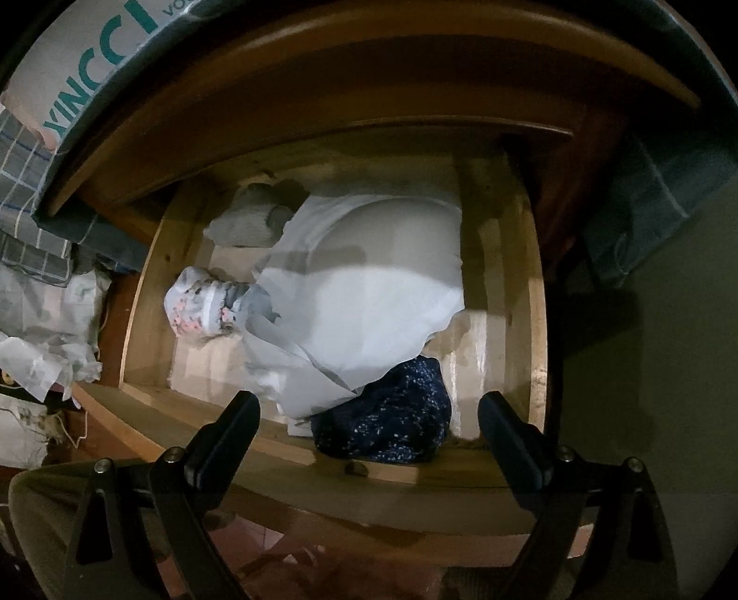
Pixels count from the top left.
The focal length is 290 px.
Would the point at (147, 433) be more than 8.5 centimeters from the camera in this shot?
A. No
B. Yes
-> B.
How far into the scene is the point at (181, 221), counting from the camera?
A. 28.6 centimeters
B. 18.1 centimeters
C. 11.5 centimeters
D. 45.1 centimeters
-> A.
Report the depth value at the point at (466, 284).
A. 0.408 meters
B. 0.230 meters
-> B.
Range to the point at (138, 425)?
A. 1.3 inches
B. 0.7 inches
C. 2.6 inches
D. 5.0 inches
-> D.
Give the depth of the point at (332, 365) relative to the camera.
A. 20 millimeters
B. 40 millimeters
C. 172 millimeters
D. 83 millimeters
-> C.
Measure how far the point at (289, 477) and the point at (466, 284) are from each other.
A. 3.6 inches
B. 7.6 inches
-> B.
